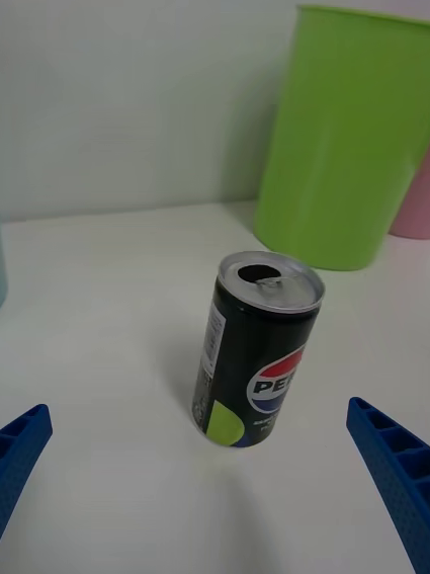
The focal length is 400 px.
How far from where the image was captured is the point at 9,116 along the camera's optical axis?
0.363 m

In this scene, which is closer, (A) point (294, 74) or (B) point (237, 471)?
(B) point (237, 471)

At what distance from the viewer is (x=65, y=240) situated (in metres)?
0.392

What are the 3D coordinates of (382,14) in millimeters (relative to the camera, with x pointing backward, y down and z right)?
(-306, -203, 125)

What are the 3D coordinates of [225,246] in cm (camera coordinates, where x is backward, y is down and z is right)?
(-43.3, -4.3, 1.1)

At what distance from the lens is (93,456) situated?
21.0 centimetres

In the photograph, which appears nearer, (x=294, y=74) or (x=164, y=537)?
(x=164, y=537)

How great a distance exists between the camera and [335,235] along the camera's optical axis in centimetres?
40.8

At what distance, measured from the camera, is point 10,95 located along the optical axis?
13.94 inches

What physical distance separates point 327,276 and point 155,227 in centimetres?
19.4

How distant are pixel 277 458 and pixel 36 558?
5.13 inches

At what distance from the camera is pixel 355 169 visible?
37.1 centimetres

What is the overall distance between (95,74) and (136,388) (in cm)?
30.0

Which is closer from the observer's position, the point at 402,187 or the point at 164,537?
the point at 164,537

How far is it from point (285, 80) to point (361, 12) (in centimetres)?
8.8

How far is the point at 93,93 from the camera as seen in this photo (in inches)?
15.18

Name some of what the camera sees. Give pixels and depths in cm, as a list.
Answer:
- green bin (356, 132): 35.4 cm
- can (259, 349): 18.6 cm

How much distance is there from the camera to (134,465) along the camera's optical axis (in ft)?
0.686
